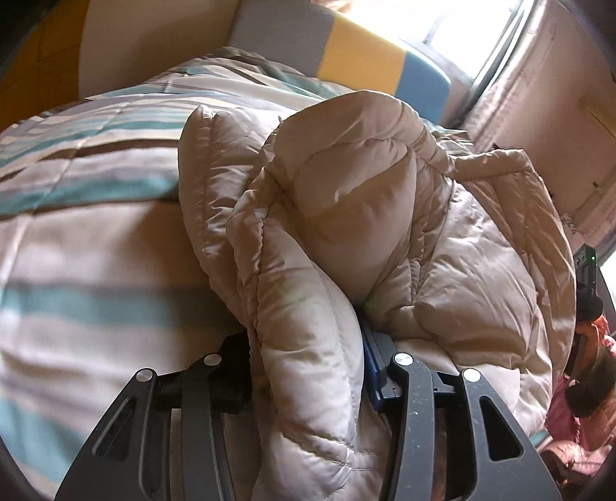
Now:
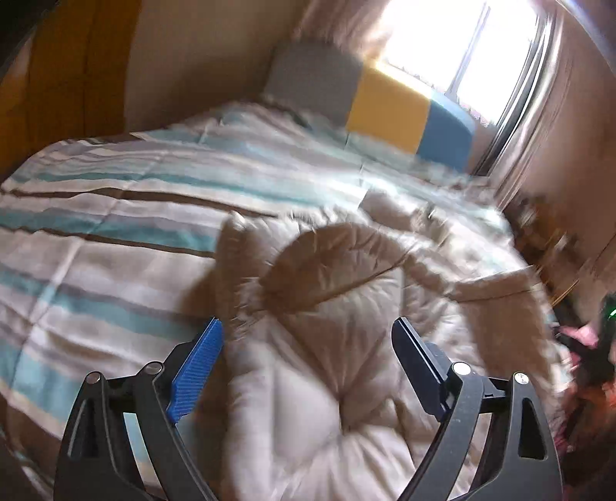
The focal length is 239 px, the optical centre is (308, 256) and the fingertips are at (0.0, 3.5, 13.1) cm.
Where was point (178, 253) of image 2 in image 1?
[147, 204]
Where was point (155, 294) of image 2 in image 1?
[121, 265]
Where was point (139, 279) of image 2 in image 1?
[99, 250]
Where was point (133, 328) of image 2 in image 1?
[96, 319]
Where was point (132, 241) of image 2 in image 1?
[88, 202]
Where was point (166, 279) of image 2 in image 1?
[133, 240]
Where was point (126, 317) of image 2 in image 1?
[85, 307]
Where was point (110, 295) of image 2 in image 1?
[64, 278]
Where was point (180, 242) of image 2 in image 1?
[148, 189]
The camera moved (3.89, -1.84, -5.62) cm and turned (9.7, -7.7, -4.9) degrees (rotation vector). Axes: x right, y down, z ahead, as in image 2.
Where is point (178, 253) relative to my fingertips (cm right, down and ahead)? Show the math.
Same point in image 1: (147, 204)
Lens distortion: too large to triangulate
Estimated depth ≈ 22.8 cm
Right of the camera ≈ -13.9 cm
Down from the camera ≈ -0.3 cm
Offset = (right, down, depth) - fingertips = (-13.9, -0.3, 22.8) - (0.0, 3.5, 13.1) = (-13.9, -3.8, 9.7) cm
Would the fingertips close on that exact spot? no
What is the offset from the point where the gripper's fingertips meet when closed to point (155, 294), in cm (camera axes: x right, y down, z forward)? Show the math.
Same point in image 1: (121, 265)
Lens distortion: too large to triangulate
Estimated depth ≈ 18.8 cm
Right of the camera ≈ -14.4 cm
Down from the camera ≈ 3.5 cm
Offset = (right, down, depth) - fingertips = (-14.4, 3.5, 18.8) - (0.0, 3.5, 13.1) = (-14.4, 0.0, 5.7) cm
Would the fingertips close on that exact spot? no
